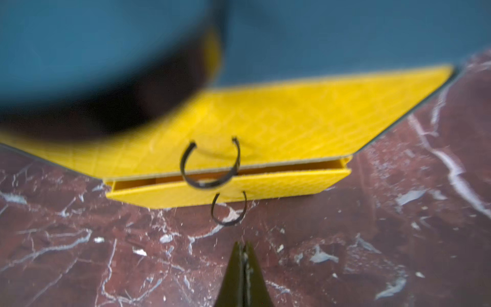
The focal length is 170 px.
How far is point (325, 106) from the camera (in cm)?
7.0
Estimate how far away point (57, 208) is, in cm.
20.2
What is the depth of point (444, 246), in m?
0.16
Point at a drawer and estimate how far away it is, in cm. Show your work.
Pixel: (299, 179)
Endpoints: (109, 198), (348, 174)
Apparent size = sqrt((348 - 109)^2 + (198 - 174)^2) = 240 px
Real size: about 18.5 cm
Distance from the camera = focal length * real size / apparent size = 170 * 18.5 / 240 = 13.1 cm
